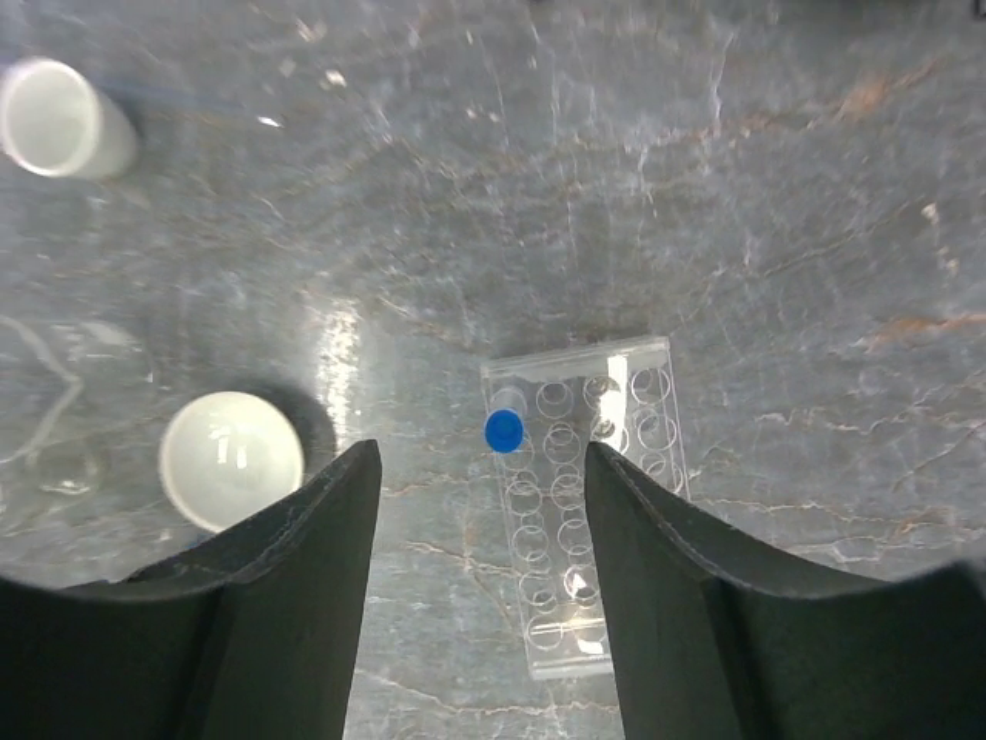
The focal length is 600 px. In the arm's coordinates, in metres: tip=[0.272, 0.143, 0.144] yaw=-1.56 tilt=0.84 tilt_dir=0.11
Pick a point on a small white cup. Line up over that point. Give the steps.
Small white cup: at (63, 130)
Where the gripper would land: (496, 433)
Gap right in the picture ~ -0.194 m
Gap up in the picture ~ 0.123 m
Picture right, in the arm's axes = (cos(yaw), sin(yaw)) = (cos(-1.56), sin(-1.56)) = (0.011, -1.000)
Picture up, in the arm's axes = (-sin(yaw), cos(yaw)) = (1.000, 0.011)
Move = gap right * picture right + gap up * picture up = -0.194 * (0.011, -1.000) + 0.123 * (1.000, 0.011) = (0.121, 0.195) m
Goal = tip + move = (0.272, 0.143) + (0.121, 0.195) = (0.393, 0.338) m
Length of the move = sqrt(0.121**2 + 0.195**2) = 0.229 m
Lined up already (within 0.02 m)? 0.229 >= 0.02, so no
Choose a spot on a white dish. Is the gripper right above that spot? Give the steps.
White dish: at (231, 461)
Where the gripper would land: (496, 433)
Gap right in the picture ~ -0.127 m
Gap up in the picture ~ -0.024 m
Picture right, in the arm's axes = (cos(yaw), sin(yaw)) = (cos(-1.56), sin(-1.56)) = (0.011, -1.000)
Picture up, in the arm's axes = (-sin(yaw), cos(yaw)) = (1.000, 0.011)
Move = gap right * picture right + gap up * picture up = -0.127 * (0.011, -1.000) + (-0.024) * (1.000, 0.011) = (-0.025, 0.127) m
Goal = tip + move = (0.272, 0.143) + (-0.025, 0.127) = (0.247, 0.270) m
Length of the move = sqrt((-0.025)**2 + 0.127**2) = 0.129 m
Lined up (within 0.02 m)? 0.129 >= 0.02, so no
